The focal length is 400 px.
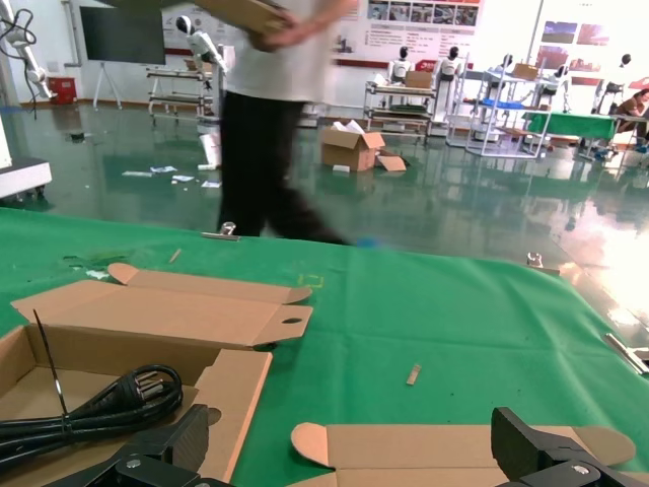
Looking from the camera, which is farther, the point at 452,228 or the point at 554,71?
the point at 554,71

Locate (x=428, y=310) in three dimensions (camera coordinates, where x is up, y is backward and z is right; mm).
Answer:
(-93, -569, 146)

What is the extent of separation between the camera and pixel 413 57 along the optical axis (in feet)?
17.56

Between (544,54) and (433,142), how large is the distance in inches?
67.58

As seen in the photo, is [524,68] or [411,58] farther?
[411,58]

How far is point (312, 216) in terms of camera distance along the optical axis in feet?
4.72

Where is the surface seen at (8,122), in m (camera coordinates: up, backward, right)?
(1.487, -4.712, -3.816)

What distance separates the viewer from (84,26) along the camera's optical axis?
5351mm

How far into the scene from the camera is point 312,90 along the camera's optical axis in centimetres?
132.3

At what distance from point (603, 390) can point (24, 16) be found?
6177 millimetres

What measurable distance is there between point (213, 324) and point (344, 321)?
0.17m

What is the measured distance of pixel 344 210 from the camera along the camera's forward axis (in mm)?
3171

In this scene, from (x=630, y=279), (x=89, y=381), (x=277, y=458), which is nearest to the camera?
(x=277, y=458)

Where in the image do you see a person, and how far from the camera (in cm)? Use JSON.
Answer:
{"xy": [274, 122], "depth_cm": 129.2}

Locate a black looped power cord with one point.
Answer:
(107,401)

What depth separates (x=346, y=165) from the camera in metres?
4.13

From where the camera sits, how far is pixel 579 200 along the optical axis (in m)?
3.79

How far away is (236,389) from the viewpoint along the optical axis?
336 mm

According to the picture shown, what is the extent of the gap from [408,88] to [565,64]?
79.08 inches
